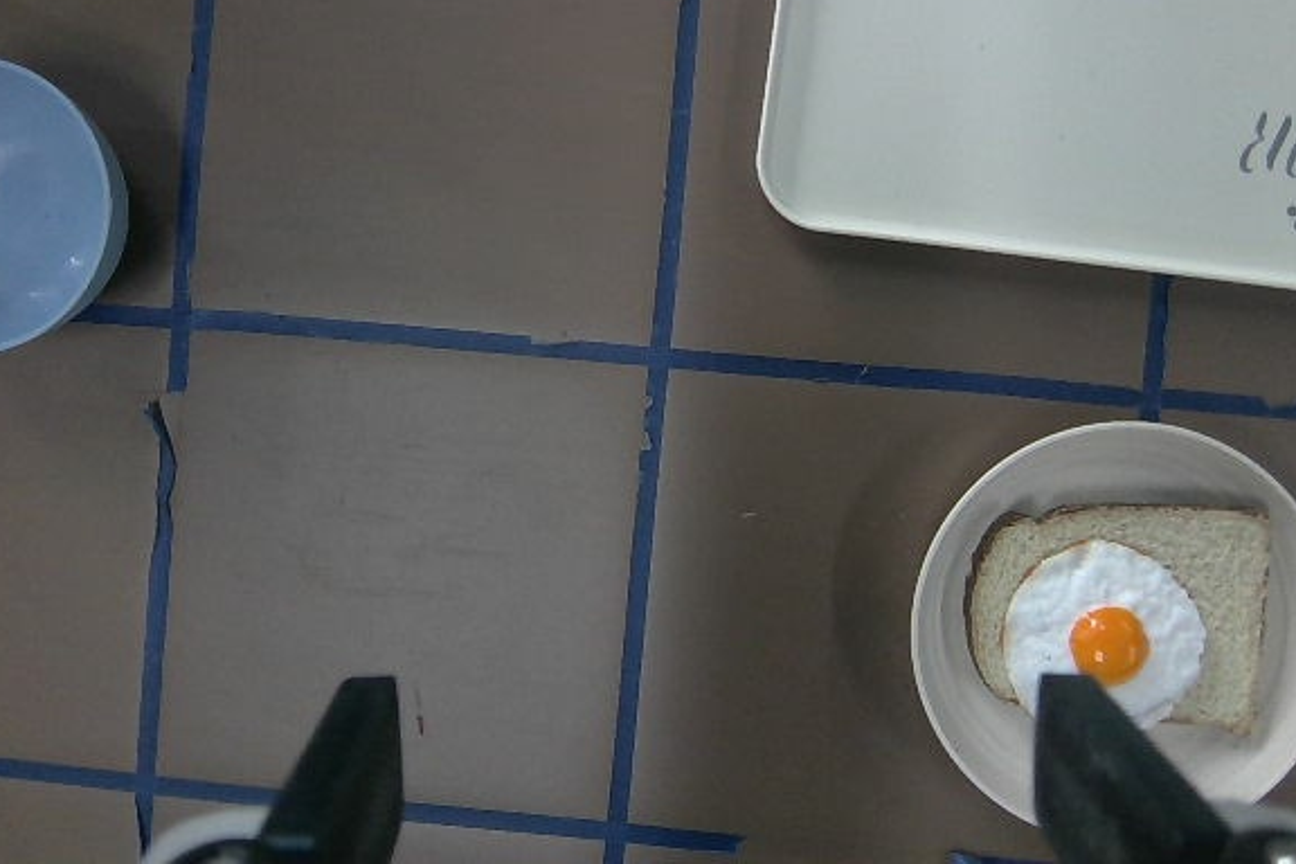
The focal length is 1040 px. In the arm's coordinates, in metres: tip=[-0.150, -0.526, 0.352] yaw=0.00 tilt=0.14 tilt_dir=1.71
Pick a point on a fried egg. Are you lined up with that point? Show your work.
Fried egg: pixel (1103, 610)
Going straight down, the gripper lands at: (674, 464)
Gap right in the picture ≈ 0.197 m
Gap up in the picture ≈ -0.068 m
Picture right, in the arm's axes = (cos(yaw), sin(yaw)) = (cos(0.00), sin(0.00)) = (1.000, 0.000)
Picture up, in the arm's axes = (-sin(yaw), cos(yaw)) = (0.000, 1.000)
Move = gap right * picture right + gap up * picture up = 0.197 * (1.000, 0.000) + (-0.068) * (0.000, 1.000) = (0.197, -0.068) m
Goal = tip + move = (-0.150, -0.526) + (0.197, -0.068) = (0.047, -0.594) m
Length of the move = sqrt(0.197^2 + (-0.068)^2) = 0.208 m
Lined up (within 0.02 m)? 0.208 >= 0.02, so no
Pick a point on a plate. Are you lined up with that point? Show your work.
Plate: pixel (1119, 460)
Going straight down, the gripper lands at: (674, 464)
Gap right in the picture ≈ 0.212 m
Gap up in the picture ≈ 0.000 m
Picture right, in the arm's axes = (cos(yaw), sin(yaw)) = (cos(0.00), sin(0.00)) = (1.000, 0.000)
Picture up, in the arm's axes = (-sin(yaw), cos(yaw)) = (0.000, 1.000)
Move = gap right * picture right + gap up * picture up = 0.212 * (1.000, 0.000) + 0.000 * (0.000, 1.000) = (0.212, 0.000) m
Goal = tip + move = (-0.150, -0.526) + (0.212, 0.000) = (0.062, -0.526) m
Length of the move = sqrt(0.212^2 + 0.000^2) = 0.212 m
Lined up (within 0.02 m)? 0.212 >= 0.02, so no
